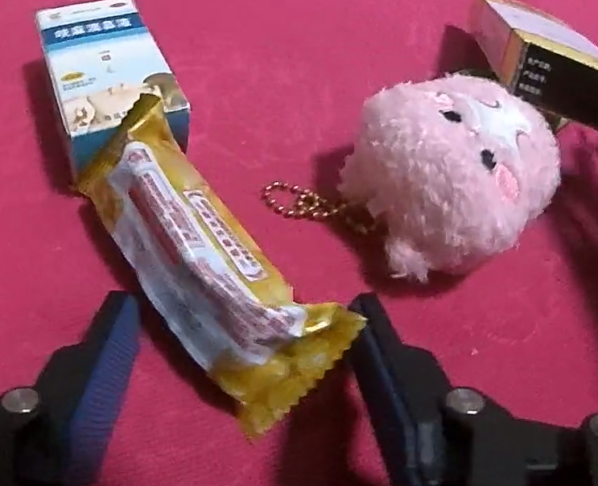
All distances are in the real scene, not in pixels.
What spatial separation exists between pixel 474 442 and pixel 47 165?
0.138 metres

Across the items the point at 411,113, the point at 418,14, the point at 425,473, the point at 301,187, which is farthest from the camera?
the point at 418,14

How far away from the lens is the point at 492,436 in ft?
0.238

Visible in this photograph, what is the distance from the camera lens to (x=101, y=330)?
0.097 m

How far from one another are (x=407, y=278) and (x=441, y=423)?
7.0 centimetres

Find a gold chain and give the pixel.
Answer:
[326,211]

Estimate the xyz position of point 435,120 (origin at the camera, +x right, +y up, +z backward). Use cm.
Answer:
(3.8, 3.3, -13.0)

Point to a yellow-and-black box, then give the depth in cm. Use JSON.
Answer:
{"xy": [553, 61], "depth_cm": 13.8}

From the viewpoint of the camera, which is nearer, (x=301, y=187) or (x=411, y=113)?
(x=411, y=113)

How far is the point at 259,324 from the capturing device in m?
0.097

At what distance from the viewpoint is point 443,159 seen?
0.126m

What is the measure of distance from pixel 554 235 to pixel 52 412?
173 millimetres

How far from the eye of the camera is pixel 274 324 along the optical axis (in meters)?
0.096

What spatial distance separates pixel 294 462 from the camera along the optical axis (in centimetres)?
11.1

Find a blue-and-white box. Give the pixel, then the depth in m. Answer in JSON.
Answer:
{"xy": [110, 69], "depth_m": 0.133}

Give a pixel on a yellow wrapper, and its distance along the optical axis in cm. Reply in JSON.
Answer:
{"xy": [199, 246], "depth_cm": 10.4}

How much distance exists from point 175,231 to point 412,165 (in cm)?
6.5

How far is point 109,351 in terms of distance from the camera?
9.4cm

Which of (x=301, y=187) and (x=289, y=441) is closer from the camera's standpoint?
(x=289, y=441)

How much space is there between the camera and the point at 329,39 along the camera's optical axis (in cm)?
20.7

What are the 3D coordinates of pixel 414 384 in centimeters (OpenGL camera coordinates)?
(2.2, -2.6, -8.8)
